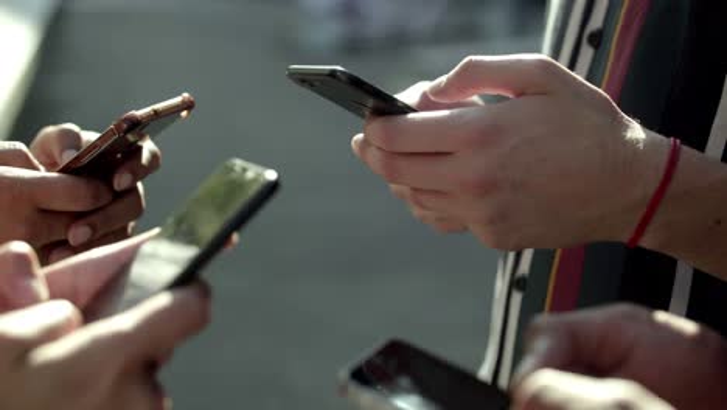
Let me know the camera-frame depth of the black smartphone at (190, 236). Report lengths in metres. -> 0.608
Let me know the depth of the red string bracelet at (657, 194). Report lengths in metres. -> 0.704
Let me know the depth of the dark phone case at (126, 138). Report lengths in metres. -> 0.757
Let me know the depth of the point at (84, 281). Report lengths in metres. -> 0.628
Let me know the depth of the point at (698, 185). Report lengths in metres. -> 0.707
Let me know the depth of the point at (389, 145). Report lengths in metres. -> 0.722
